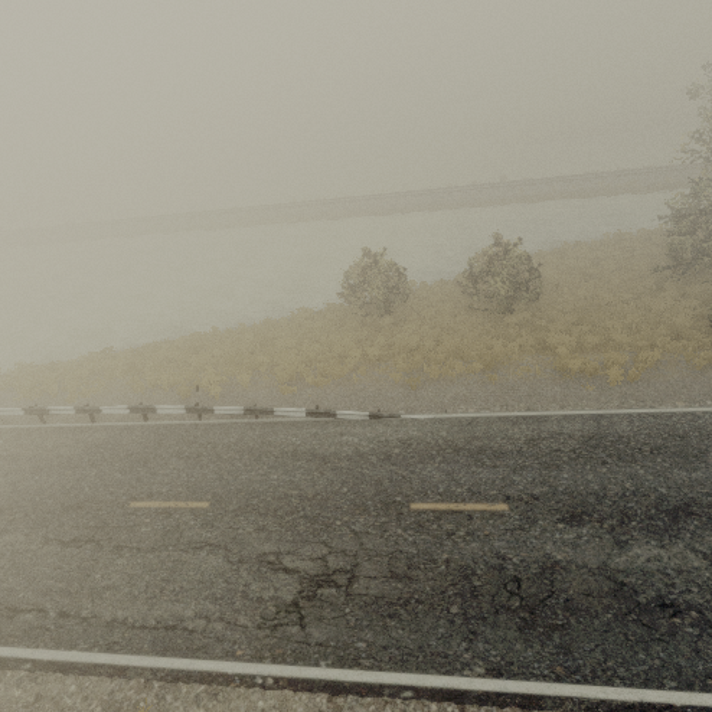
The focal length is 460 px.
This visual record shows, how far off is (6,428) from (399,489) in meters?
14.3

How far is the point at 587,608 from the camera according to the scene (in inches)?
358

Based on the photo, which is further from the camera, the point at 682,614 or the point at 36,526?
the point at 36,526

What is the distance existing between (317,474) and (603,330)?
12403 mm

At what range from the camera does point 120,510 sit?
12.1 metres

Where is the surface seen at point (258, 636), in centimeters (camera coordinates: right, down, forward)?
(-190, 539, 919)

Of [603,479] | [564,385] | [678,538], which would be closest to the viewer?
[678,538]

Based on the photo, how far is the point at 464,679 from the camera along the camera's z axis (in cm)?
833

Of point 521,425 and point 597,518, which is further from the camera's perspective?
point 521,425

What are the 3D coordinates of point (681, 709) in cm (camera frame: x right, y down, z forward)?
(504, 547, 780)

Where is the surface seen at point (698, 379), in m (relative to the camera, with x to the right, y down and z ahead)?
(10.67, 0.68, 15.04)

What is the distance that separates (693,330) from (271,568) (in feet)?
54.8

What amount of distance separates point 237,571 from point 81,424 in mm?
9298

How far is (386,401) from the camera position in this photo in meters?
15.6

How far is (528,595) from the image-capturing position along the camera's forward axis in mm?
9391

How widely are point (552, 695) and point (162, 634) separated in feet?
23.6

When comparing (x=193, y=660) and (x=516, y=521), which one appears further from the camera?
(x=516, y=521)

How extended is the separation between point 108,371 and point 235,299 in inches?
372

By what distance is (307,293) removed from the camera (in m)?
25.9

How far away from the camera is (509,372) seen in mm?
16404

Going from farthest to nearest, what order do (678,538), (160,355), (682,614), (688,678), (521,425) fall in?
(160,355), (521,425), (678,538), (682,614), (688,678)

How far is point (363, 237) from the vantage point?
34750mm
